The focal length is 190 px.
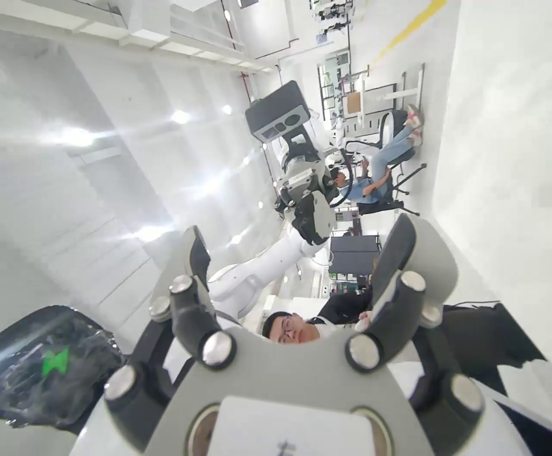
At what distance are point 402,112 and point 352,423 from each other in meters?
3.029

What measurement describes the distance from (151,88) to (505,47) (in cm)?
573.0

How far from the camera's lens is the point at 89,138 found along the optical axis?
3326mm

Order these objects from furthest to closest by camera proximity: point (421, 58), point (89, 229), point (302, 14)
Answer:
point (302, 14) → point (89, 229) → point (421, 58)

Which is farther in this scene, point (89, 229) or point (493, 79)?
point (89, 229)

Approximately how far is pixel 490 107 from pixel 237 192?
615.4 cm

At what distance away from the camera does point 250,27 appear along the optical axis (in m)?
5.779

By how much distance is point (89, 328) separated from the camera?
0.420 m

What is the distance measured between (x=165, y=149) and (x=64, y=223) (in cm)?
217.7

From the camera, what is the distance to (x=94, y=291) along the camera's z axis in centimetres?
332.0

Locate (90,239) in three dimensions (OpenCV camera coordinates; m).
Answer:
(-3.451, 0.455, 3.292)

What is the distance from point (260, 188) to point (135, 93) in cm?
400.9

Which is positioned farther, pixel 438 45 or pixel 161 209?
pixel 161 209

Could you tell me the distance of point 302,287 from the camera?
567.3cm

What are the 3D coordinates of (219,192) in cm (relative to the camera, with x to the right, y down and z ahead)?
(-210.4, -58.8, 551.7)

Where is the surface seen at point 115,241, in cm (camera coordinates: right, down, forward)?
(-327.6, 51.5, 355.6)

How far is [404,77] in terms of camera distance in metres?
2.599

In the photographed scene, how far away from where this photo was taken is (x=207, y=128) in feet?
17.316

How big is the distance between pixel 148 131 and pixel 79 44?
1549 millimetres

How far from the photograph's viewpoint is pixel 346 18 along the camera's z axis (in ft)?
17.029

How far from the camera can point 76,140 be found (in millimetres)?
3194

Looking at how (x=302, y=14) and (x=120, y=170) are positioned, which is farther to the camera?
(x=302, y=14)

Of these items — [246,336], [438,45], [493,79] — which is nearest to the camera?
[246,336]
